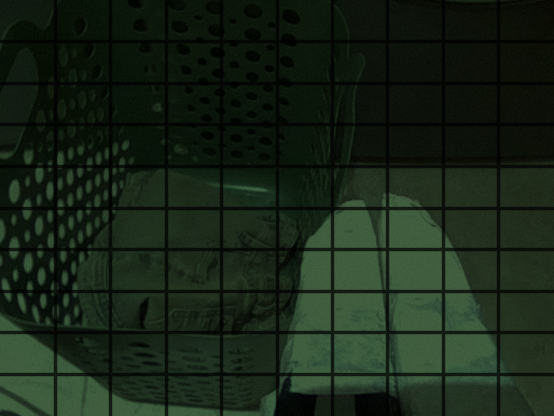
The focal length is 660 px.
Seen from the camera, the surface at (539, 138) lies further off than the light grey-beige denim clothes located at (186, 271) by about 7.0 in.
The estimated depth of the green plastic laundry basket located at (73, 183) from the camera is 26.5 in.
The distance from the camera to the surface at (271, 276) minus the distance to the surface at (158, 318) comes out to 5.2 in.
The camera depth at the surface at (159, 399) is 27.4 in.
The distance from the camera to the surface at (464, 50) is 28.5 in.
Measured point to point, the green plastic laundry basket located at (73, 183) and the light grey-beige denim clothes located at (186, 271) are 5.6 in apart.
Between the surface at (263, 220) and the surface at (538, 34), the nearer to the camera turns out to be the surface at (538, 34).
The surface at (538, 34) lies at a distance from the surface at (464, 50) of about 3.2 in.
